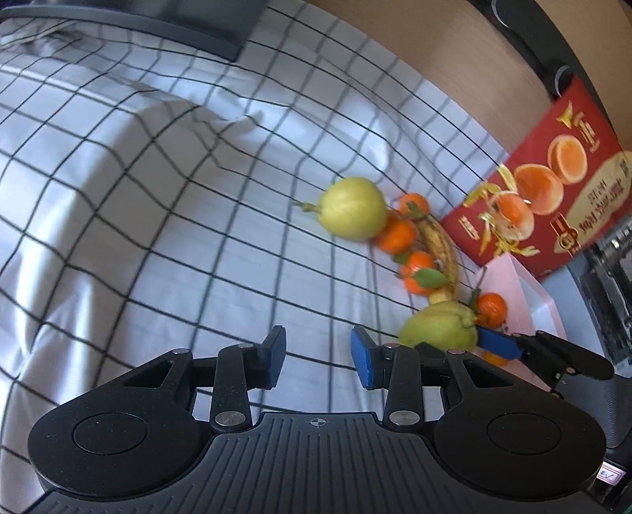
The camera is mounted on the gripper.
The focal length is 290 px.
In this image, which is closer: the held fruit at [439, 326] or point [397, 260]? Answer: held fruit at [439, 326]
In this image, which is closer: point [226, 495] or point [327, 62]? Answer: point [226, 495]
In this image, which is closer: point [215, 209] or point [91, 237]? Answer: point [91, 237]
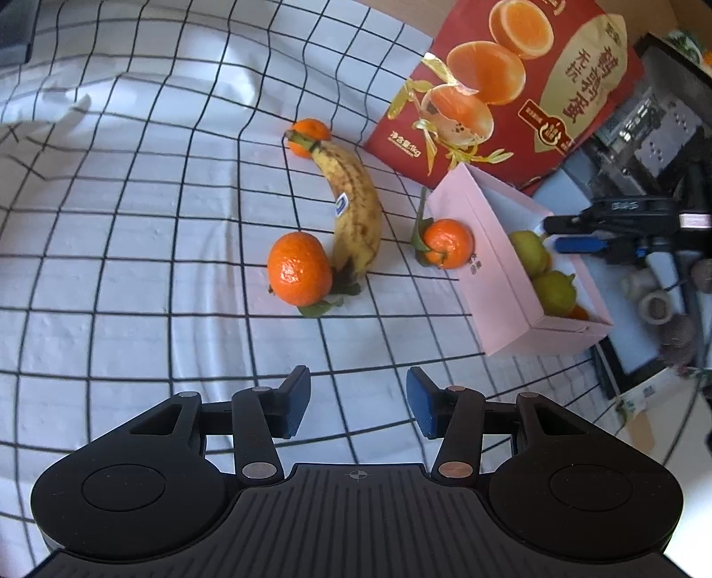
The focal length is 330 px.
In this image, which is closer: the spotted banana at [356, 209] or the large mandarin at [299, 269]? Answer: large mandarin
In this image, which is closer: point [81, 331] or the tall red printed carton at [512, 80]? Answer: point [81, 331]
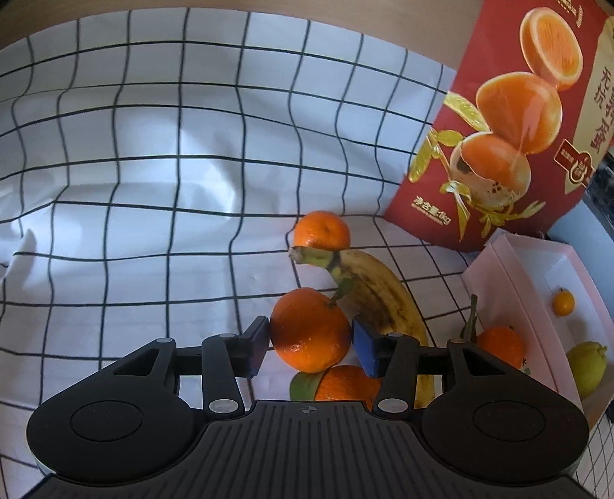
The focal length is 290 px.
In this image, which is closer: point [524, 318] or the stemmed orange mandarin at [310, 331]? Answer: stemmed orange mandarin at [310, 331]
